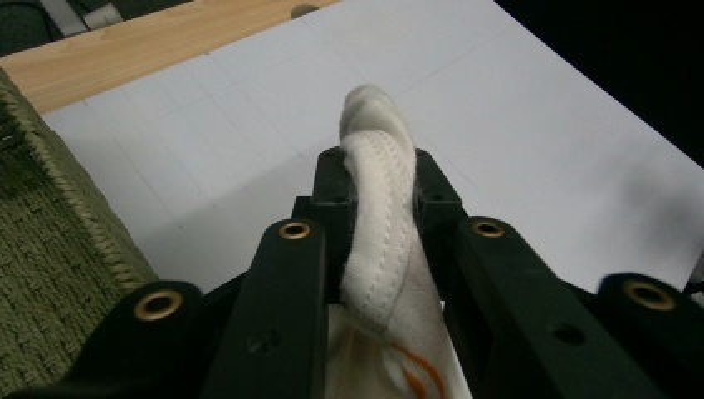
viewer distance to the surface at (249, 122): 33.9cm
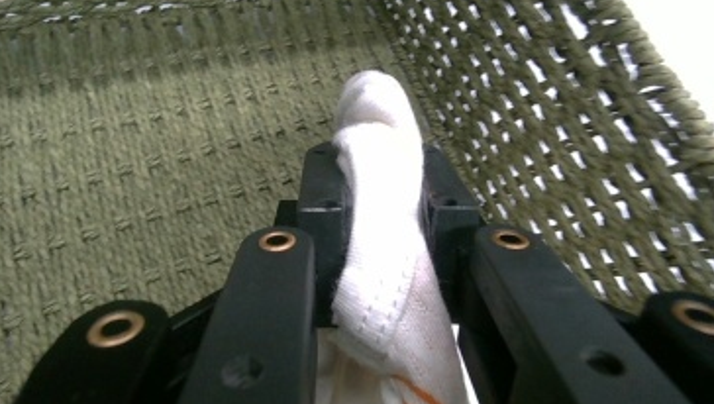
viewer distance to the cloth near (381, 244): 8.9cm
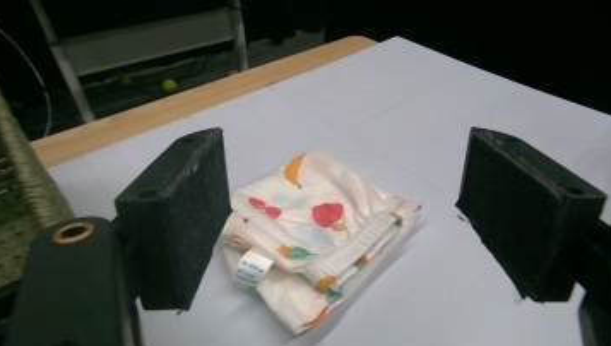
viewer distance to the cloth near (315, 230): 30.5cm
